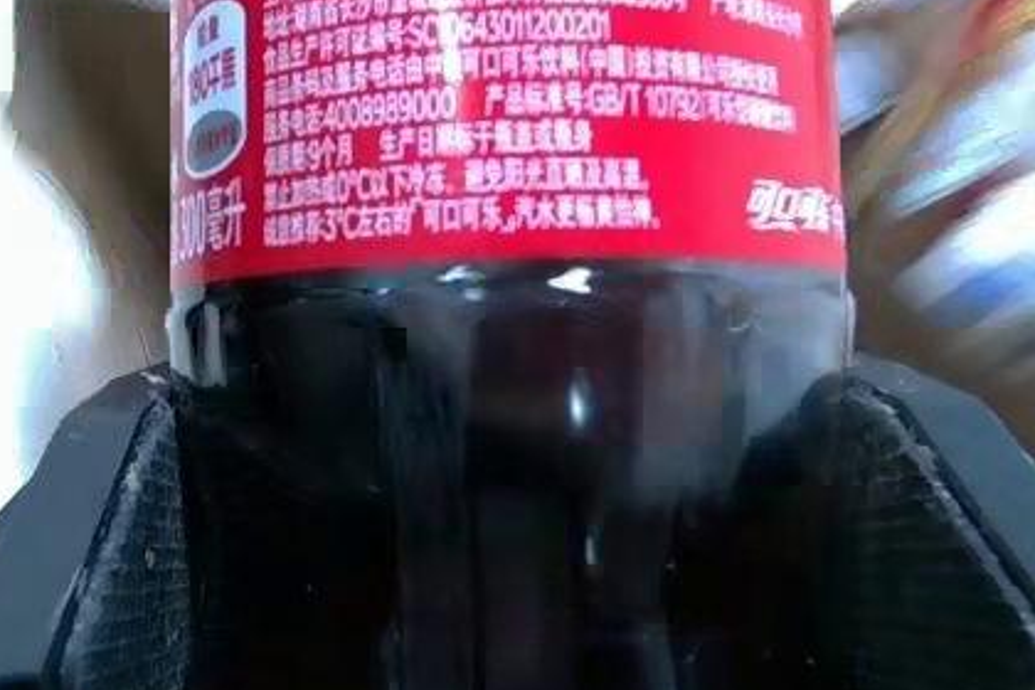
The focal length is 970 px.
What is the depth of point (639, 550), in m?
0.072
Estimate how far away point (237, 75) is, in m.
0.078
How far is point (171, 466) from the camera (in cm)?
8.1
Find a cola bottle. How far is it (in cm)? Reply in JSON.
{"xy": [508, 232], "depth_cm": 7.0}
